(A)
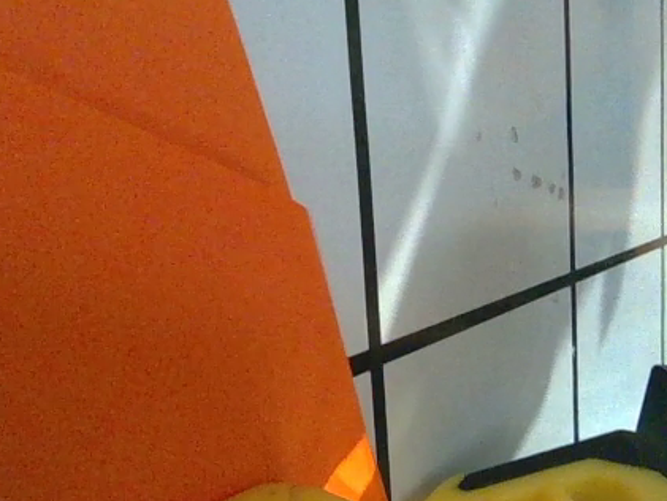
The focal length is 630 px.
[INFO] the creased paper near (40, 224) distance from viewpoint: 66 mm
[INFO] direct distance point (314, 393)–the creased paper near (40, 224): 51 mm
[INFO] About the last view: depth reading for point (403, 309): 124 mm
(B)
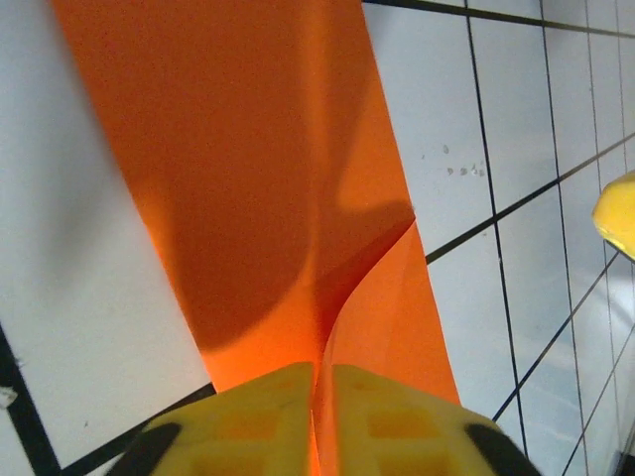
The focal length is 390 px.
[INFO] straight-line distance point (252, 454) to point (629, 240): 176 mm
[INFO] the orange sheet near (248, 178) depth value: 103 mm
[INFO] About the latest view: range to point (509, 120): 212 mm
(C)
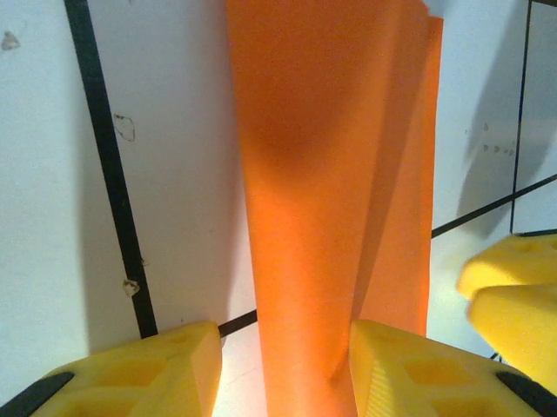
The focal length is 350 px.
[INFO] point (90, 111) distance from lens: 68 mm
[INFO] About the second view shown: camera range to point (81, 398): 79 mm
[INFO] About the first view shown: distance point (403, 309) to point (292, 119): 45 mm
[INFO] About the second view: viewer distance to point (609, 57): 350 mm
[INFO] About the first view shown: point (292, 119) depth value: 100 mm
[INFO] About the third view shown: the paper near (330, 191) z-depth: 94 mm
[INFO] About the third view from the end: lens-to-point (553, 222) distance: 182 mm
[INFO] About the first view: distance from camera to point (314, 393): 99 mm
